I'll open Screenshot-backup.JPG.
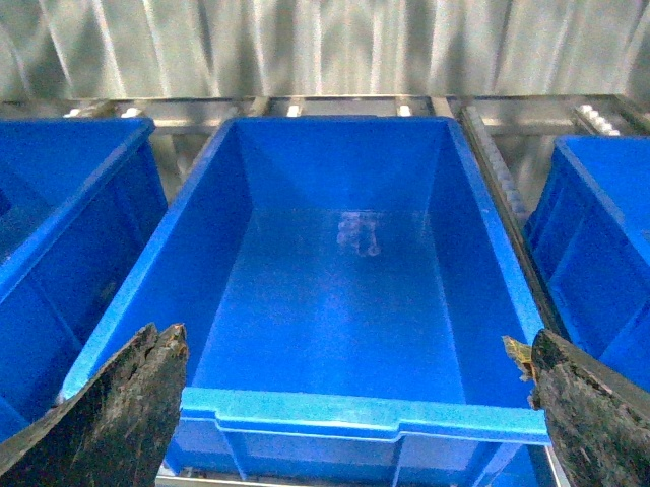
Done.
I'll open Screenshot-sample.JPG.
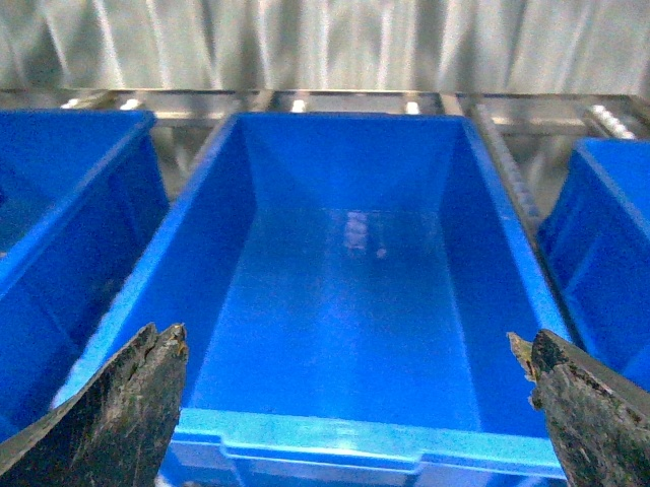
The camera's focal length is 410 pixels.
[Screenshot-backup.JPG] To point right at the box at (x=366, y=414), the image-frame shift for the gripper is down.
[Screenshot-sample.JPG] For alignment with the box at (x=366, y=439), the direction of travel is right.
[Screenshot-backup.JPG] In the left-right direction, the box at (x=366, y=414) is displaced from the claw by 0.02 meters right.
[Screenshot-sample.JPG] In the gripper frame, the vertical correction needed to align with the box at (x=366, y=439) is 0.14 meters down.
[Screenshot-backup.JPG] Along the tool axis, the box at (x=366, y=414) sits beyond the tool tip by 0.09 meters.
